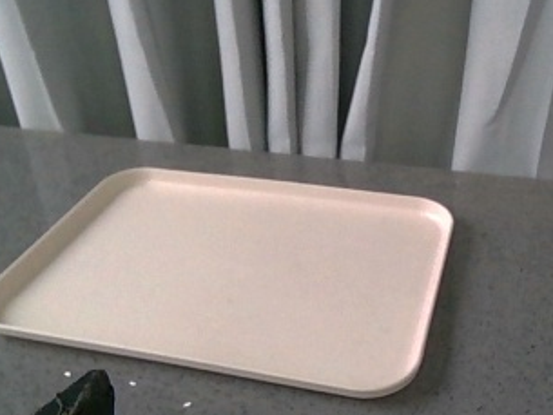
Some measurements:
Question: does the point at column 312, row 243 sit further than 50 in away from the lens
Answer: nope

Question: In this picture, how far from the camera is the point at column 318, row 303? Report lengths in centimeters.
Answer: 50.0 cm

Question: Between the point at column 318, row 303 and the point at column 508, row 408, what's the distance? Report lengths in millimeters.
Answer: 151 mm

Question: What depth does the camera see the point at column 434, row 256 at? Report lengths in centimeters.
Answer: 54.0 cm

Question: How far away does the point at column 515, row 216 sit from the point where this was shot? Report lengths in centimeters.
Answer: 58.6 cm

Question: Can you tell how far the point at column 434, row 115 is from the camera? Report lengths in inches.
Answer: 25.9 in

